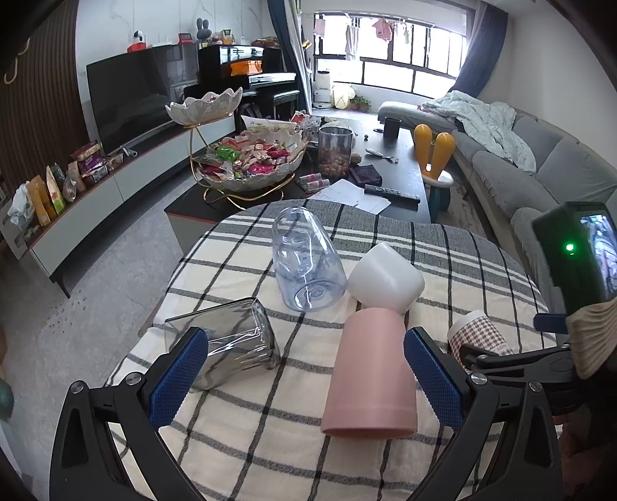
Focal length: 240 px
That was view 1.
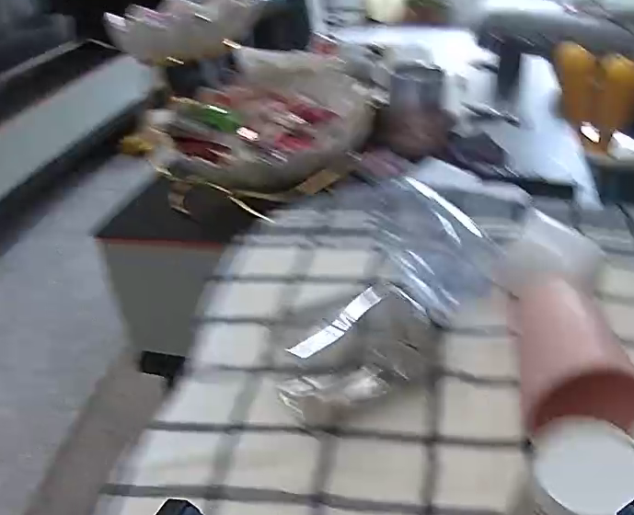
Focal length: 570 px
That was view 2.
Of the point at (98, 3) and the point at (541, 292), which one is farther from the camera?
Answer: point at (98, 3)
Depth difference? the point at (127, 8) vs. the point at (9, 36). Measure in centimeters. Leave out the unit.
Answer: 39.4
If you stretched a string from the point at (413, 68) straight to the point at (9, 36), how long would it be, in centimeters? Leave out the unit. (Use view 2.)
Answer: 173.0
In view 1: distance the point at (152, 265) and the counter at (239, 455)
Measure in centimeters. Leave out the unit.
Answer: 108.2
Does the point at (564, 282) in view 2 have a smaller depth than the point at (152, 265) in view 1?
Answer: Yep
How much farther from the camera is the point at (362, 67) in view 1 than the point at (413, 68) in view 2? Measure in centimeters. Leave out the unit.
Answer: 220.4
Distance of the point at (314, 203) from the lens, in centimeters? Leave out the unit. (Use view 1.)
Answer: 40.1
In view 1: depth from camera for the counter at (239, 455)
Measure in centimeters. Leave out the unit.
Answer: 14.8
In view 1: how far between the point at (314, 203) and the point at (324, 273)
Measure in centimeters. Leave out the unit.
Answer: 20.1
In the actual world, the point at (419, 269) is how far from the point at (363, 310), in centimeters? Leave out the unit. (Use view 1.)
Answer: 14.5
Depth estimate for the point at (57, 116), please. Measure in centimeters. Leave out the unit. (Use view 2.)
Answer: 173.6
